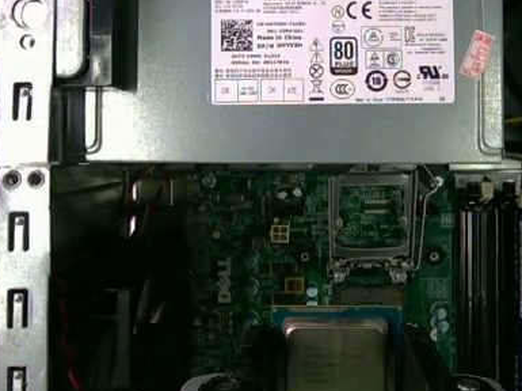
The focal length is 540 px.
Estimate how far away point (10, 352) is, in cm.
15.3
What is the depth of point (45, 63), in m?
0.16
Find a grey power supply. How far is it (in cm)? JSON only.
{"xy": [307, 40], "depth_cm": 17.1}
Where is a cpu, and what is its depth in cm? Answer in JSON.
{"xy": [336, 374], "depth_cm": 15.1}
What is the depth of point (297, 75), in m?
0.17
